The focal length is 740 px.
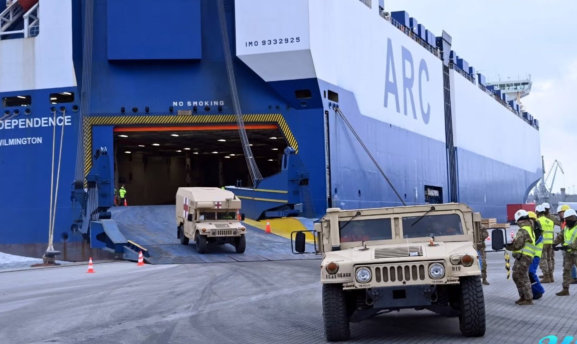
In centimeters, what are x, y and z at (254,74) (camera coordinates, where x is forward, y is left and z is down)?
(3329, 150, -438)

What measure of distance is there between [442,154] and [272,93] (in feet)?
76.5

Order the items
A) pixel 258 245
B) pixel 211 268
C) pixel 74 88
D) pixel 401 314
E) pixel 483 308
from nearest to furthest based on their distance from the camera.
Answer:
1. pixel 483 308
2. pixel 401 314
3. pixel 211 268
4. pixel 258 245
5. pixel 74 88

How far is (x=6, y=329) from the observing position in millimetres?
10777

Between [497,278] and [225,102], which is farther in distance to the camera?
[225,102]

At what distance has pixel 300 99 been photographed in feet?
109

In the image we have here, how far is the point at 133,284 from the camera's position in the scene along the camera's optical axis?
1725cm

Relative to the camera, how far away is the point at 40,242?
32.0 meters

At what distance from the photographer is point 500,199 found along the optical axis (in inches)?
2745

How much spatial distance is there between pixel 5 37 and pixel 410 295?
31.7m

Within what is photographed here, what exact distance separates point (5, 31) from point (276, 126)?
13421 mm

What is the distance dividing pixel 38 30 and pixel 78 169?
734 centimetres

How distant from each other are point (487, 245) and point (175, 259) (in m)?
15.7

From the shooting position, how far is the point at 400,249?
926 centimetres

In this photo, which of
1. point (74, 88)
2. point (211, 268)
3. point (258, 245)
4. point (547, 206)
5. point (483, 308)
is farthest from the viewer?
point (74, 88)

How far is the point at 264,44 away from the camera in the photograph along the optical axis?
3198cm

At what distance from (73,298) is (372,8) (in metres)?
30.9

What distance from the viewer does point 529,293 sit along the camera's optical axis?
1210cm

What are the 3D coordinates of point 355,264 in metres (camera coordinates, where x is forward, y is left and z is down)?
(8.84, -0.80, 1.09)

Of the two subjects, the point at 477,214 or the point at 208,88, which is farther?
the point at 208,88

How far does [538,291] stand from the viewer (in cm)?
1283

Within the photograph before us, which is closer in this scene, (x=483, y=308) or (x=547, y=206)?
(x=483, y=308)

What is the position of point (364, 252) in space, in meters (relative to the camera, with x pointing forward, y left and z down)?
(9.53, -0.97, 1.02)
